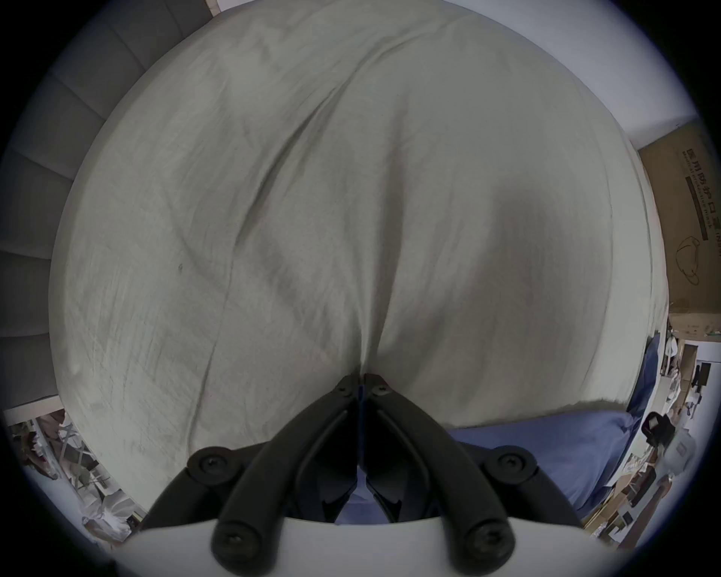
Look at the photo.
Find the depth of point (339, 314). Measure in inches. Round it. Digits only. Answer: 4
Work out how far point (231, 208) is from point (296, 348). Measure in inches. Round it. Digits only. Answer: 3
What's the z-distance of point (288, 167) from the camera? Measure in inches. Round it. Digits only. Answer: 4
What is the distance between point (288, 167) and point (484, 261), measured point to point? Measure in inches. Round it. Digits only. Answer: 5
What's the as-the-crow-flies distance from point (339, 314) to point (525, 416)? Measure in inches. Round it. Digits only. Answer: 6
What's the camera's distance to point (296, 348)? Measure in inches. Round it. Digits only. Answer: 4
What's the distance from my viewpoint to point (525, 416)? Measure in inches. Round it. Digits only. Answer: 4
